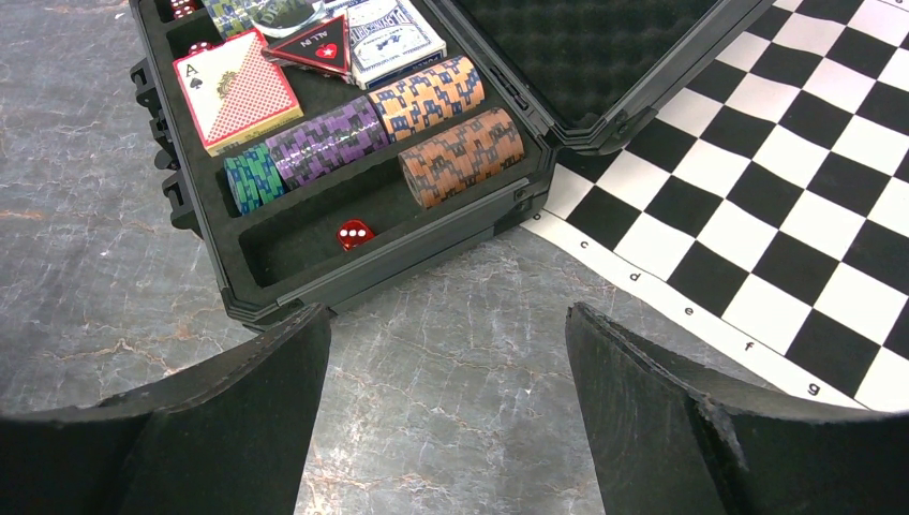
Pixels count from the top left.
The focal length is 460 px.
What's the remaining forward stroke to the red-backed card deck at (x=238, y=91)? 19.8 centimetres
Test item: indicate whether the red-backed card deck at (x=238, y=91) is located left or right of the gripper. Left
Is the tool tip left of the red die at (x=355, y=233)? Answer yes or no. No
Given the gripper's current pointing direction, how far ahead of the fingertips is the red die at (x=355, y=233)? 10.0 centimetres
